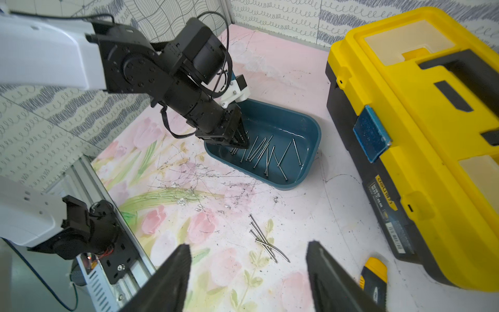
Query: In the picture from the camera on the wrist, what's the up/down difference between the whole yellow-and-black utility knife and the gripper's direction line in centimeters?
Result: Down: 20.4 cm.
Query: What distance along the pointing axis separates the jaws from the whole yellow-and-black utility knife in centimeters?
Result: About 10.0 cm.
Query: Give the lateral move that would center the gripper on the whole yellow-and-black utility knife. I need it in centimeters.
Result: Right: 19.7 cm.
